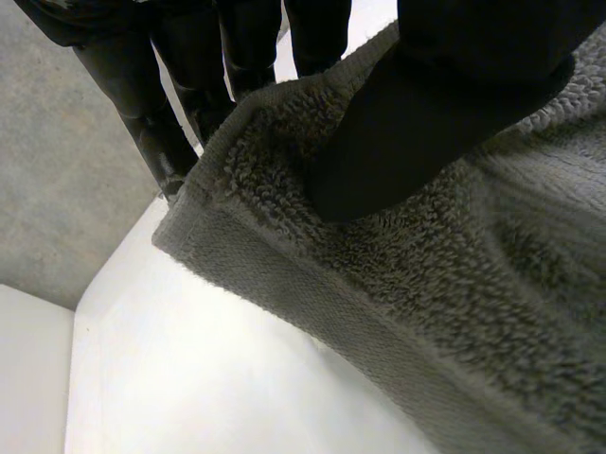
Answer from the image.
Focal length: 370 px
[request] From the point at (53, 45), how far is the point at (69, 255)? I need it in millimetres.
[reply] Straight line: 296 millimetres.
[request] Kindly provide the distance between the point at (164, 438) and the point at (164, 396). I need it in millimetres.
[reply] I'd say 38 millimetres.
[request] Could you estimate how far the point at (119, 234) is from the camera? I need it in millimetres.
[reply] Estimated at 591 millimetres.
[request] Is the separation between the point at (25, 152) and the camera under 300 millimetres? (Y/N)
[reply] N
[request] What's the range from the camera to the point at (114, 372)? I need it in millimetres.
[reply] Roughly 392 millimetres from the viewpoint.
